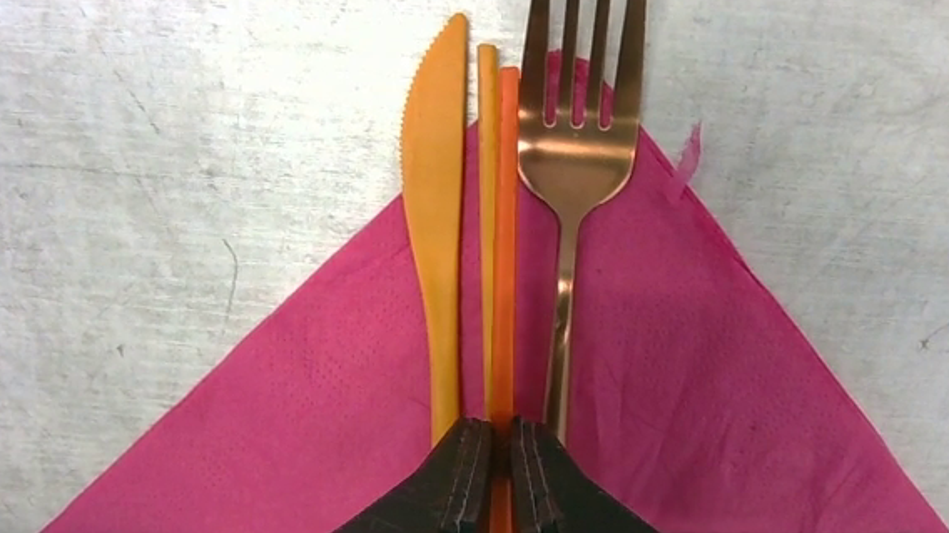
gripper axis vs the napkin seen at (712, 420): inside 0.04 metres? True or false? False
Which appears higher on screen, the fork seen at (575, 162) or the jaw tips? The fork seen at (575, 162).
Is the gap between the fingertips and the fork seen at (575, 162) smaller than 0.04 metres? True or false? False
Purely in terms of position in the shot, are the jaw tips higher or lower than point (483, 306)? Lower.
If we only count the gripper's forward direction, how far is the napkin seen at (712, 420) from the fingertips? Approx. 8 millimetres.
